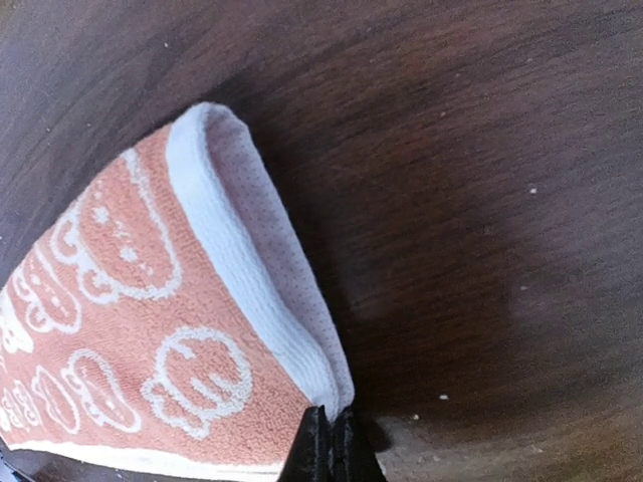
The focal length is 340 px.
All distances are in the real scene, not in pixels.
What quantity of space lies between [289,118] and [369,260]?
4.2 cm

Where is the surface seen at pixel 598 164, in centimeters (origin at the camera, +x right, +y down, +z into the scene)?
(6.8, -1.9, 6.5)

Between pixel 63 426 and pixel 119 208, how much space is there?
0.189m

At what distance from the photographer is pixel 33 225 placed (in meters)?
0.130

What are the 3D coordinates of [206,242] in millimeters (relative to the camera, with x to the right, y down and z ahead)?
(-32, 1, 88)

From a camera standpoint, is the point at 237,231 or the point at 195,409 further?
the point at 195,409

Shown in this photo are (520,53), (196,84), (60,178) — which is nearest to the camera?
(520,53)

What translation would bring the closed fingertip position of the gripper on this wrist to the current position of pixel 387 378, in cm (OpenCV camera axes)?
(1.6, -1.4, 0.1)

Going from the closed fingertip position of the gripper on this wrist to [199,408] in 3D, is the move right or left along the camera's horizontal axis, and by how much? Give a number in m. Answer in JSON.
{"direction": "left", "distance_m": 0.047}

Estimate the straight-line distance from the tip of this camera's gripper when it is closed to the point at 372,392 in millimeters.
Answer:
15

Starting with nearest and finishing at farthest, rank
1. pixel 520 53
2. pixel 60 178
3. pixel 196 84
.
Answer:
pixel 520 53
pixel 196 84
pixel 60 178

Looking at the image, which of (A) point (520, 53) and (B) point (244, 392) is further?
(B) point (244, 392)

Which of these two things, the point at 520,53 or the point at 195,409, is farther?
the point at 195,409

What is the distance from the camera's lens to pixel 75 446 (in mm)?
164

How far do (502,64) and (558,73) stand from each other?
0.015 m

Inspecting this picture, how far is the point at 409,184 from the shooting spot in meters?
0.080

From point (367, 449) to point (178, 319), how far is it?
68mm

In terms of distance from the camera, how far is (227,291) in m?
0.090

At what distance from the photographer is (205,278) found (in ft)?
0.301

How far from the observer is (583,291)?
0.072 metres

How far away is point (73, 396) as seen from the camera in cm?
14.1

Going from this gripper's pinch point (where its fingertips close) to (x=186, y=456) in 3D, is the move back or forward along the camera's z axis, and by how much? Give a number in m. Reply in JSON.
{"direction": "forward", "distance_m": 0.026}

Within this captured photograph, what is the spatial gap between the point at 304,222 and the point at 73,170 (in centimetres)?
10.4

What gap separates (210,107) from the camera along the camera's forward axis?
83 millimetres

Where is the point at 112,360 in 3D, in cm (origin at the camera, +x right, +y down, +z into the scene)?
(-9.0, 5.1, 11.7)

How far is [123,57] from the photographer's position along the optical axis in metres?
0.095

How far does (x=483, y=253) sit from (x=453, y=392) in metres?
0.042
